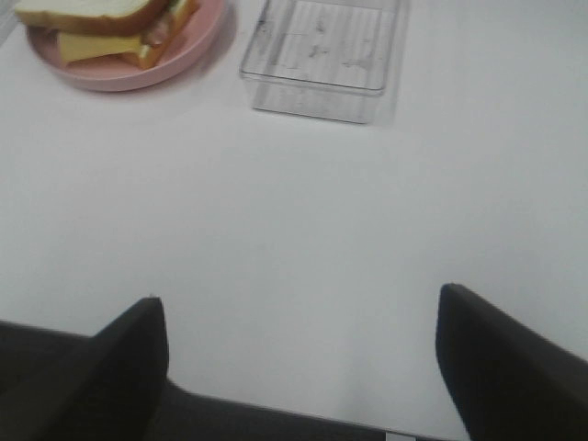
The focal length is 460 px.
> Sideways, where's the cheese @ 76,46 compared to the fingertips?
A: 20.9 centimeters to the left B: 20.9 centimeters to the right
A: 20.9 centimeters to the left
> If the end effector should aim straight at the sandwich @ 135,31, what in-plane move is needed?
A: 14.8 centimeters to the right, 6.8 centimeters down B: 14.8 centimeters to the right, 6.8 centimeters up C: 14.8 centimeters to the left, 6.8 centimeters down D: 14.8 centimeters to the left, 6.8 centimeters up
D: 14.8 centimeters to the left, 6.8 centimeters up
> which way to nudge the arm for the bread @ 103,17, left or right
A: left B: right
A: left
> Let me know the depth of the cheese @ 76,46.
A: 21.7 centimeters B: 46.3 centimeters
B: 46.3 centimeters
